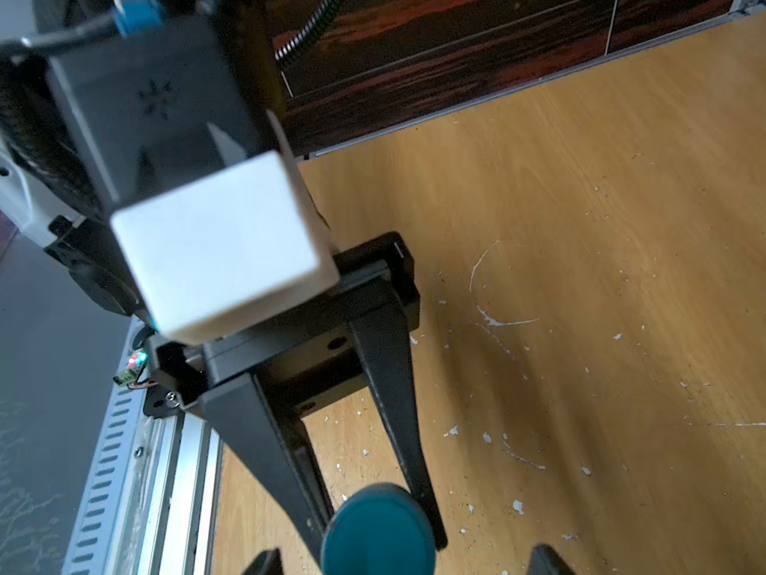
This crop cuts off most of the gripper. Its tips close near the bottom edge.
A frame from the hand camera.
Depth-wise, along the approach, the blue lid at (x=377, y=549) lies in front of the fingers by 0.01 m.
